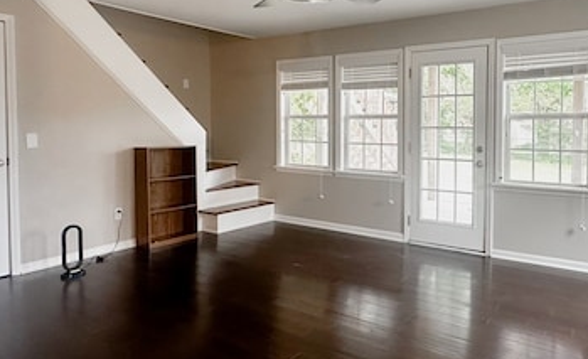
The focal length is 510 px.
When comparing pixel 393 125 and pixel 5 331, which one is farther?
pixel 393 125

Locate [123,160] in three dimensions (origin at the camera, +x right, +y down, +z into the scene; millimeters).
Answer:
(-1778, -183, 5749)

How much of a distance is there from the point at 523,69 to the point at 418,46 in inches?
47.7

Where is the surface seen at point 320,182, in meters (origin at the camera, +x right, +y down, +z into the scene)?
(0.37, 0.05, 6.65)

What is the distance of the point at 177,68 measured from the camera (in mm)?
7608

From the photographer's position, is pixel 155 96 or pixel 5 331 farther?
pixel 155 96

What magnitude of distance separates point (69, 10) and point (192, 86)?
2.72 meters

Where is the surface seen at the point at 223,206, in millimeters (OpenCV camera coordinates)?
(-888, 363, 6809)

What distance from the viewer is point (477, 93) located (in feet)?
16.9

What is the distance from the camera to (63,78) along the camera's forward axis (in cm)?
515

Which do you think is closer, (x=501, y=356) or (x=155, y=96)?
(x=501, y=356)

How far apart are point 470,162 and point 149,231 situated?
3542mm

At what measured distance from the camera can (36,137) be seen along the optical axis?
196 inches

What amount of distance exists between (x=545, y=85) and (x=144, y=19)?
16.9 ft

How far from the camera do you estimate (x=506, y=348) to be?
114 inches

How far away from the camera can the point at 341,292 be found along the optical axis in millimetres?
4068

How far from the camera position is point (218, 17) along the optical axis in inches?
235

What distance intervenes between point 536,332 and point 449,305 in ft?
2.31

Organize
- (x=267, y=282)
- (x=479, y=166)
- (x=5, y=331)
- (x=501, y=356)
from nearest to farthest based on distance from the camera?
1. (x=501, y=356)
2. (x=5, y=331)
3. (x=267, y=282)
4. (x=479, y=166)

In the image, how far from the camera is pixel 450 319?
3403mm

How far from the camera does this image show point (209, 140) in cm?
805

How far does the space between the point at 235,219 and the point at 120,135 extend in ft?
5.60

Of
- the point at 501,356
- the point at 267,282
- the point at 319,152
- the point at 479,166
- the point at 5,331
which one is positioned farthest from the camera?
the point at 319,152
